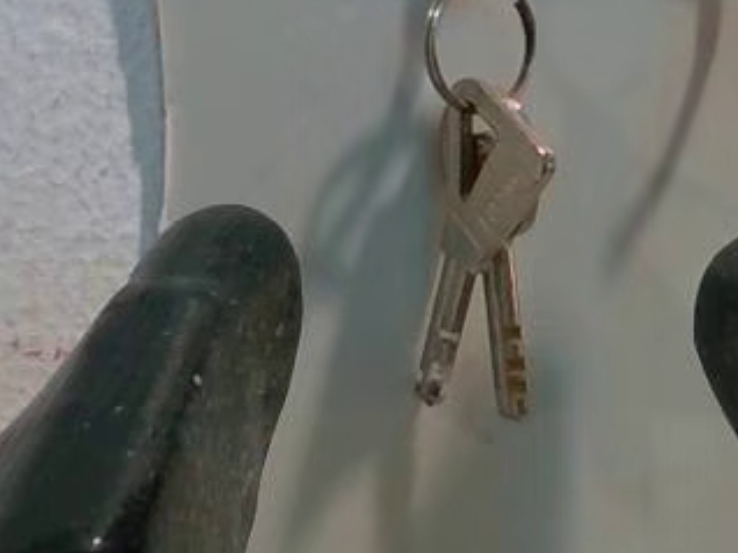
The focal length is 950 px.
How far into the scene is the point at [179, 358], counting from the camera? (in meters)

The camera is 0.072 m from the point at [179, 358].

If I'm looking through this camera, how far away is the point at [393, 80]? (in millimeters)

Estimated at 155 mm.

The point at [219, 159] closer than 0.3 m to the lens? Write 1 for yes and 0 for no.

1

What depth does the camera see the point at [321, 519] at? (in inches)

About 6.9 in.

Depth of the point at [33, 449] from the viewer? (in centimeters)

6.6 cm from the camera.

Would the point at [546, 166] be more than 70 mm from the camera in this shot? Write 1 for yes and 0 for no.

1

